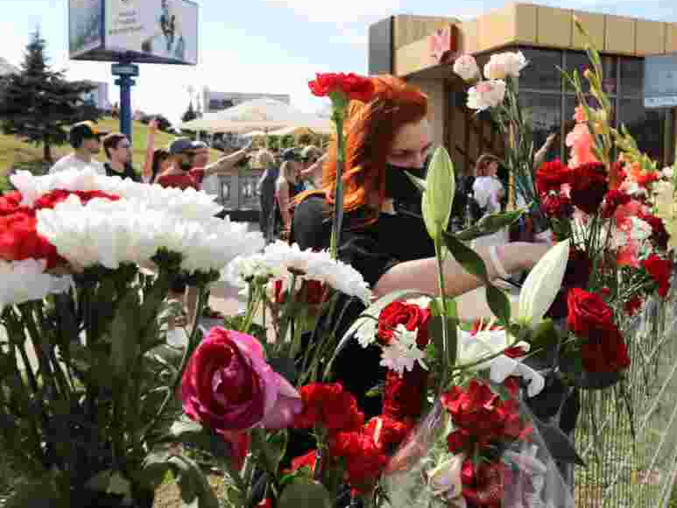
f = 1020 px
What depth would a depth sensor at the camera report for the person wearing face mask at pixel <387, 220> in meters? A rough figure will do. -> Around 2.6 metres
